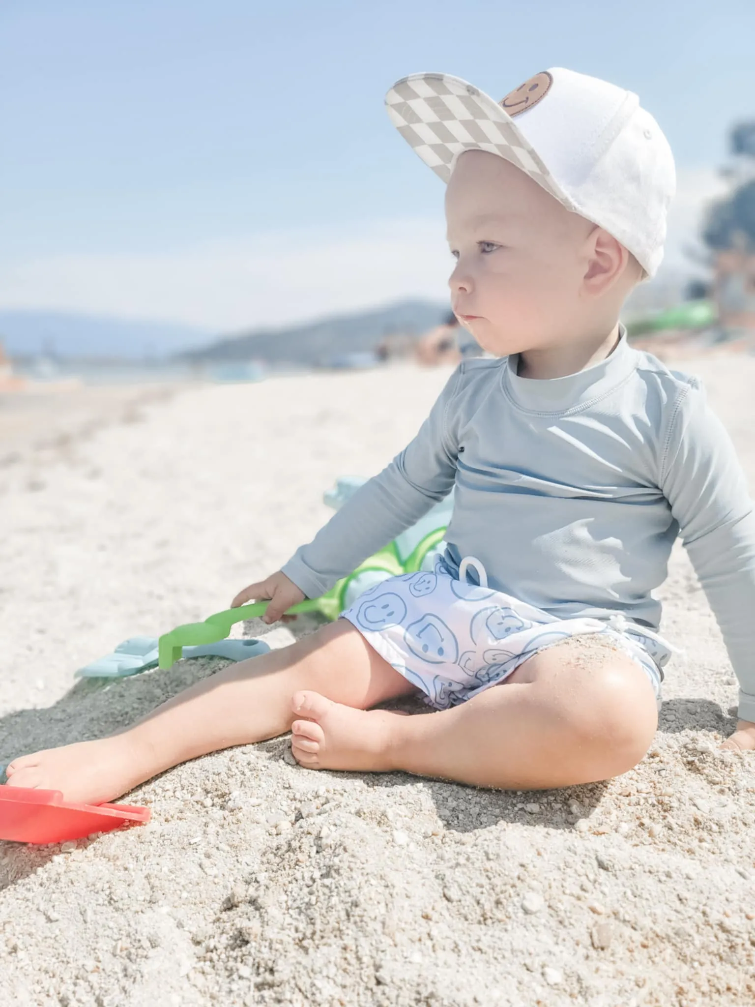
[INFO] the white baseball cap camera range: 897 millimeters
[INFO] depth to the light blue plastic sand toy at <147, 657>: 1123 millimeters
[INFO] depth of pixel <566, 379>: 957 millimeters
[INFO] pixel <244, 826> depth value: 865 millimeters
